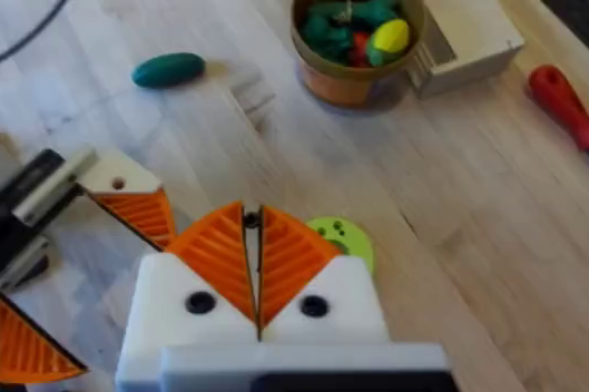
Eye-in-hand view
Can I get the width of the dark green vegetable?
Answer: 1.6 in
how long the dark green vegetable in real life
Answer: 3.7 in
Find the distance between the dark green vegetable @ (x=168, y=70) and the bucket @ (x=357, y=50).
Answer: 8.8 in
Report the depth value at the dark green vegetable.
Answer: 19.7 in
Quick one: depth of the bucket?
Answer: 17.6 in
